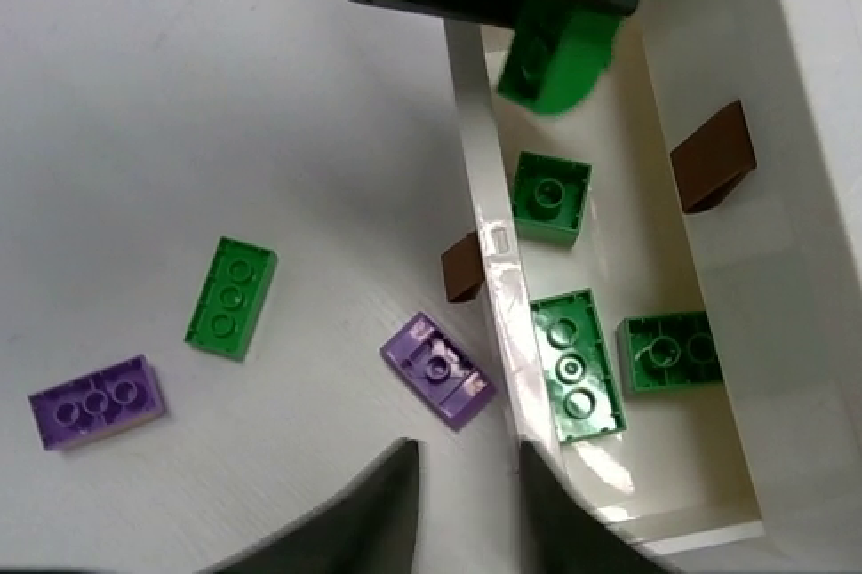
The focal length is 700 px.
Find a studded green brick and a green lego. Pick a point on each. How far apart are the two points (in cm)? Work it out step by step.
Studded green brick: at (669, 354), depth ≈ 29.7 cm
Green lego: at (571, 342), depth ≈ 30.3 cm
Difference in the image plane ≈ 4.2 cm
Depth difference = 30.3 - 29.7 = 0.6 cm
Total distance = √(difference in the image plane² + depth difference²) = √(4.2² + 0.6²) = 4.2 cm
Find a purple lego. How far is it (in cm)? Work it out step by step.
Position in the image: (96, 404)
Edge pixels: (38, 426), (155, 384)
Apparent size = √((155 - 38)² + (426 - 384)²) = 124 px
Real size ≈ 6.4 cm
Distance = focal length · real size / apparent size = 700 · 6.4 / 124 = 36.1 cm
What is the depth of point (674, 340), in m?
0.29
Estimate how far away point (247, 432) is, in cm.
38.9
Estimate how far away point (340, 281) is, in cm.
40.2
